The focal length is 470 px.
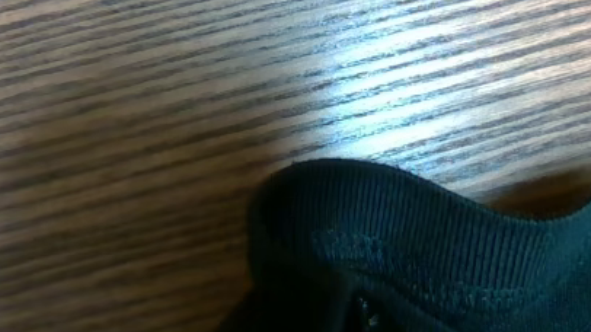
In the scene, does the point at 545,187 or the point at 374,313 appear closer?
the point at 374,313

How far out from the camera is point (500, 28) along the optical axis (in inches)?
3.90

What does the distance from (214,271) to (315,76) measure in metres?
0.045

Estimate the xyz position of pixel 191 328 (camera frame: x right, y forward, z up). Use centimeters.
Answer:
(-2.1, 9.9, -3.3)

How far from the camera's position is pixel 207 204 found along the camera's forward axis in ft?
0.321

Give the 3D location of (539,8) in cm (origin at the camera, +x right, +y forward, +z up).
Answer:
(5.3, 9.9, 3.5)

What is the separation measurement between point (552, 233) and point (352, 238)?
38 mm

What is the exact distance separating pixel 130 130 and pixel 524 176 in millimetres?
84

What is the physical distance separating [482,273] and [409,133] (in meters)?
0.031

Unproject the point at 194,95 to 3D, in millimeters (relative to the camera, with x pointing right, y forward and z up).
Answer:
(-20, 96, 14)

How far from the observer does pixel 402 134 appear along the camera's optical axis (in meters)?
0.099

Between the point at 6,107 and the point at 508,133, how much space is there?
10.3 cm

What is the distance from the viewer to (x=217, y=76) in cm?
9.6

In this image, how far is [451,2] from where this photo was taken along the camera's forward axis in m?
0.098

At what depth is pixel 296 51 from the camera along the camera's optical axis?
3.81 inches

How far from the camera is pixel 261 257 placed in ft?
0.287

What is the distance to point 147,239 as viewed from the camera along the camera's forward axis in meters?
0.097

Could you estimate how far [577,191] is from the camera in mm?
103

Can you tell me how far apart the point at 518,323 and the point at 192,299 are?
67mm
